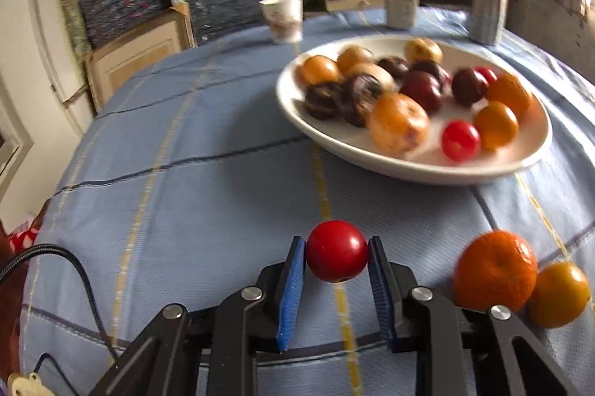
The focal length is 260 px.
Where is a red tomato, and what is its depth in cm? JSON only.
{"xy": [460, 140], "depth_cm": 16.1}
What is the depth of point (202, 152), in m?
0.220
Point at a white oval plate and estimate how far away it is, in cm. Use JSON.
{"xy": [425, 171], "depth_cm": 13.6}
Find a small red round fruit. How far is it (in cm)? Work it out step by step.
Location: (337, 250)
Edges: (336, 219), (336, 283)
Size in pixels = 283 - 219 = 64 px
Actual size ~ 2.9 cm
Distance from the camera = focal length * actual size / size in pixels = 260 * 2.9 / 64 = 11.8 cm
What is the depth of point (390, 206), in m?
0.169
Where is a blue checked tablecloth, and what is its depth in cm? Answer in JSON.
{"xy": [189, 198], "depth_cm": 18.4}
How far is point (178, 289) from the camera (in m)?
0.134
